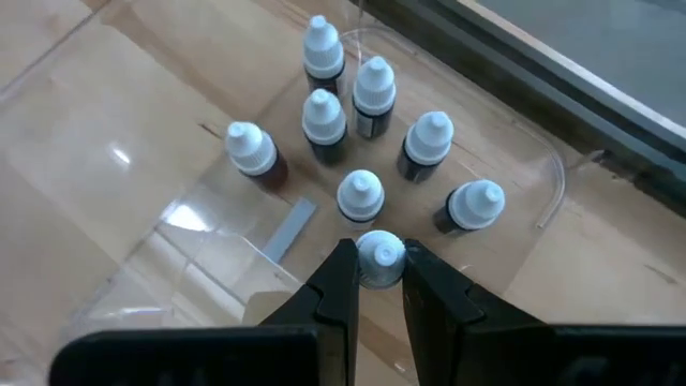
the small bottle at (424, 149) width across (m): 0.017
